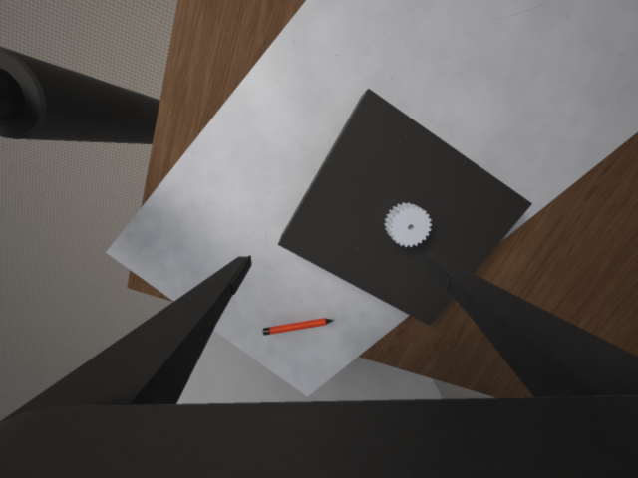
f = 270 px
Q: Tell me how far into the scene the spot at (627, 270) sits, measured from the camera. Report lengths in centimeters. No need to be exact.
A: approximately 38 cm
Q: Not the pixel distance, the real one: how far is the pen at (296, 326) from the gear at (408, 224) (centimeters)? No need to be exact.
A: approximately 22 cm
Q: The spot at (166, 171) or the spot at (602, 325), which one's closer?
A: the spot at (166, 171)
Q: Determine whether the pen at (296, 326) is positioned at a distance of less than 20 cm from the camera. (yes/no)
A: no
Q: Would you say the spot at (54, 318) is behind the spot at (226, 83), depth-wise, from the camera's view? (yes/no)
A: yes
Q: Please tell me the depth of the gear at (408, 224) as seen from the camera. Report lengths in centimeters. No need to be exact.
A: approximately 29 cm
